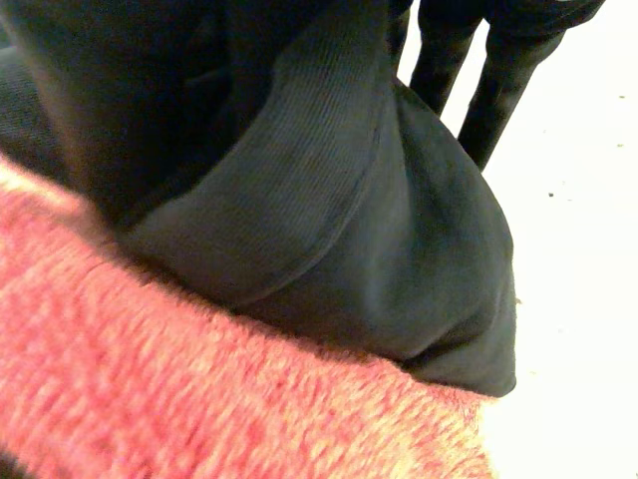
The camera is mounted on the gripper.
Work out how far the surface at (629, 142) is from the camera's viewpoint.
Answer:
approximately 0.486 metres
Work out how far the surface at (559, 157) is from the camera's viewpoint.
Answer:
approximately 0.499 metres
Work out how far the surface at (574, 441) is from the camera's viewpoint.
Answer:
approximately 0.403 metres
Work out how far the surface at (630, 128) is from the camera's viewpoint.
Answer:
approximately 0.491 metres
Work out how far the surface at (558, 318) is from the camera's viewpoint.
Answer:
approximately 0.441 metres
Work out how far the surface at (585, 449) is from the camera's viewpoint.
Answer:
approximately 0.399 metres
